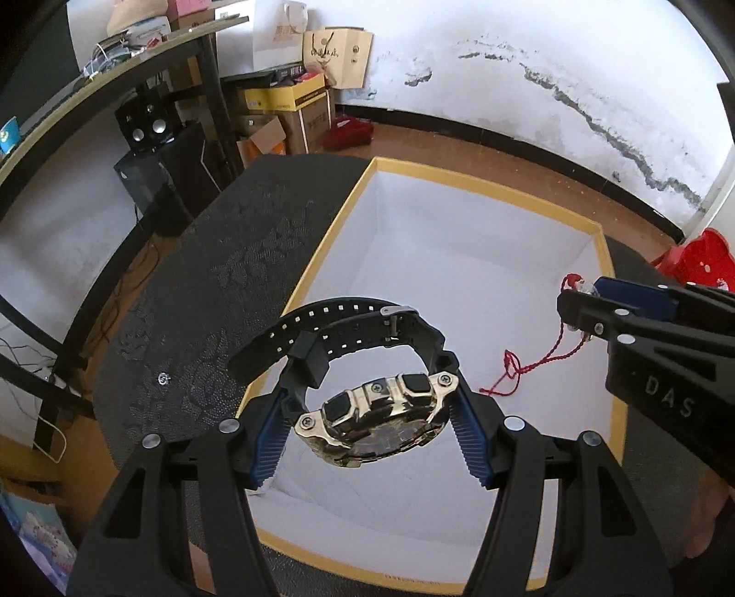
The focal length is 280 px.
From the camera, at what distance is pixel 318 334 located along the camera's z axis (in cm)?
11.2

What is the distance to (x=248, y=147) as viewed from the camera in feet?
2.834

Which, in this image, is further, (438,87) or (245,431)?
(438,87)

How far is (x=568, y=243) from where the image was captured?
0.240 meters

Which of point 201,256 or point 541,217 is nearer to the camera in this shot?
point 541,217

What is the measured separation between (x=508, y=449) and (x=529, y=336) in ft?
0.780

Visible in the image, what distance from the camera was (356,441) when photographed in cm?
8.2

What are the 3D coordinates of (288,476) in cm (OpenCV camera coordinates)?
(-6.8, 15.3, 19.9)

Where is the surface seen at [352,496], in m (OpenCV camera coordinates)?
(-0.014, 0.166, 0.193)

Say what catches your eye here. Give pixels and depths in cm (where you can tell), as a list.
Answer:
- gold watch (372, 425): 8.0 cm
- black patterned cloth (207, 294): 30.0 cm
- black strap (349, 322): 11.6 cm
- red cord (528, 368)

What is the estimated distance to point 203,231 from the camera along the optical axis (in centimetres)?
35.4

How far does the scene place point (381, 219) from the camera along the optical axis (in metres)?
0.313

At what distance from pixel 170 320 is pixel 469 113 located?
1551 mm

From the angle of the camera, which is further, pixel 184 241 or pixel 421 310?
pixel 184 241

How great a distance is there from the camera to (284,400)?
0.093 m

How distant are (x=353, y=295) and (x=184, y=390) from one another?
21.1 cm

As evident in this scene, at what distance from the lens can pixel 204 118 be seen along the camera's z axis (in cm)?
70.1

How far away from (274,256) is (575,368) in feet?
1.226
